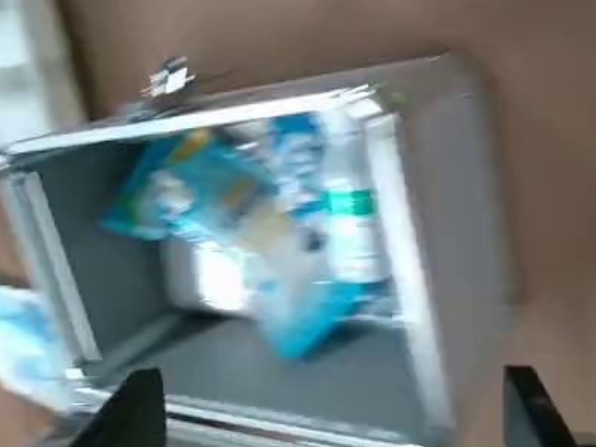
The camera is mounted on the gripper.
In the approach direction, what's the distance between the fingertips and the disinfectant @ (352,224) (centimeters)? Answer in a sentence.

The along-axis distance from the fingertips to the disinfectant @ (352,224) works out to 15.0 centimetres.

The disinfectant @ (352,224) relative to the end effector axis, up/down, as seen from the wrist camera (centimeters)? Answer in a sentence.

According to the wrist camera, the disinfectant @ (352,224) sits relative to the claw's center line at 0.8 centimetres up.

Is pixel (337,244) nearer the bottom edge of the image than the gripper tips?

No.

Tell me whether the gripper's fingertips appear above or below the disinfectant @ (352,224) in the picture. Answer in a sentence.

The gripper's fingertips appear below the disinfectant @ (352,224) in the picture.

